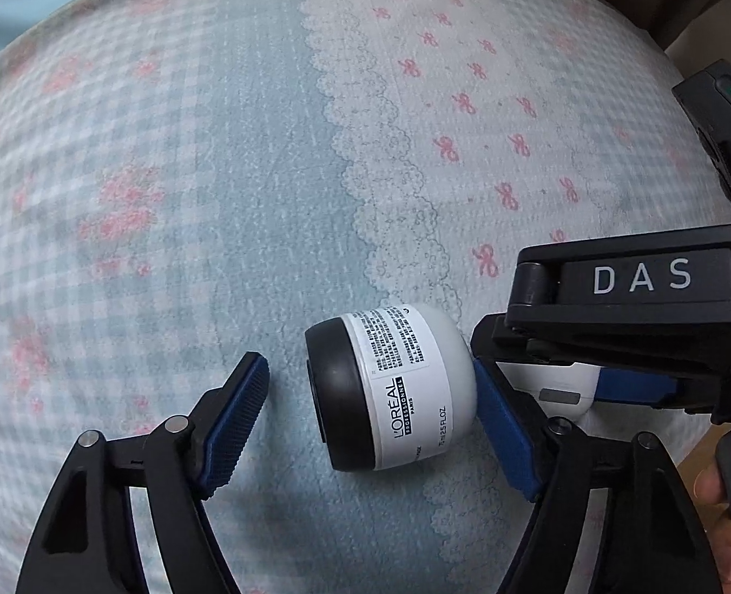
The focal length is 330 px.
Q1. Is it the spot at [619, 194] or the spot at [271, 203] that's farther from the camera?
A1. the spot at [619, 194]

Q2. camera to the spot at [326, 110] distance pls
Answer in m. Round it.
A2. 0.15 m

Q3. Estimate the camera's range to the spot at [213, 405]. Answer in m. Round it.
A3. 0.09 m

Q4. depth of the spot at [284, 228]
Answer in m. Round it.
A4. 0.14 m

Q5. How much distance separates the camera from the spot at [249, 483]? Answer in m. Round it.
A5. 0.12 m

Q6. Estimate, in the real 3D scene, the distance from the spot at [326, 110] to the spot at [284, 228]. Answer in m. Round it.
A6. 0.07 m

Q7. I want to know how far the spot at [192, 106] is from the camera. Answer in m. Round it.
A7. 0.14 m

